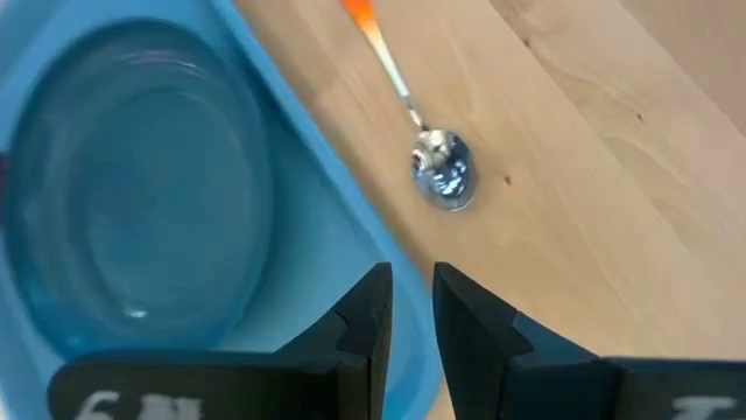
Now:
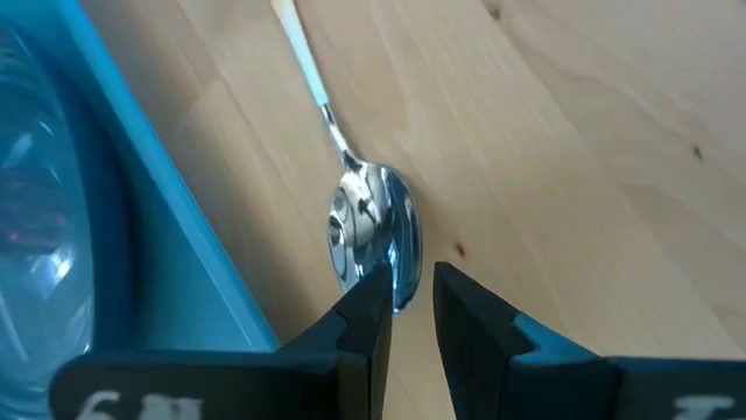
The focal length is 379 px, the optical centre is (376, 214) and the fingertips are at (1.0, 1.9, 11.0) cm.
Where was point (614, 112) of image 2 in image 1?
[599, 100]
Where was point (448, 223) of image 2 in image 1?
[500, 165]
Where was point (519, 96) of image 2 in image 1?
[543, 91]
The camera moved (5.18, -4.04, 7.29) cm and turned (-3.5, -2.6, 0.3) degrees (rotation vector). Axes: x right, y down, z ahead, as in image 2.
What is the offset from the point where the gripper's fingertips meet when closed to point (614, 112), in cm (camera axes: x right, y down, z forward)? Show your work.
Same point in image 1: (599, 100)
Lens distortion: small
Corrected for the turn = (599, 100) rotated by (3.5, 2.6, -0.3) degrees = (627, 69)
Shift in y = 69 - 112 = -43 px
Pixels from centre = 69 - 214 = -145 px
Depth = (focal length × move down - pixels from centre × move ahead) / shift = (379 × (-4.04) - (-145) × 7.29) / (-43) = (-1531.16 - (-1057.05)) / (-43) = -474.11 / (-43) = 11.0 cm
Right of the camera ≈ 7.1 cm
Down from the camera ≈ -3.0 cm
From the fingertips = (right, down, depth) - fingertips = (7.1, -3.0, 11.0) - (1.0, 1.9, 11.0) = (6.1, -4.9, 0.0) cm
Is that point where the fingertips would close? no
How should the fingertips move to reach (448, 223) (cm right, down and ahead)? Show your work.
Same point in image 1: (500, 165)
Lens distortion: small
Corrected for the turn = (500, 165) rotated by (3.5, 2.6, -0.3) degrees = (520, 140)
Shift in y = 140 - 223 = -83 px
Pixels from centre = 140 - 214 = -74 px
Depth = (focal length × move down - pixels from centre × move ahead) / shift = (379 × (-4.04) - (-74) × 7.29) / (-83) = (-1531.16 - (-539.46)) / (-83) = -991.7 / (-83) = 11.9 cm
Right of the camera = (x - centre x) × depth / focal length = (448 - 376) × 11.9 / 379 = 2.3 cm
Down from the camera = (y - centre y) × depth / focal length = (223 - 214) × 11.9 / 379 = 0.3 cm
From the fingertips = (right, down, depth) - fingertips = (2.3, 0.3, 11.9) - (1.0, 1.9, 11.0) = (1.3, -1.6, 0.9) cm
Is that point where the fingertips would close? maybe
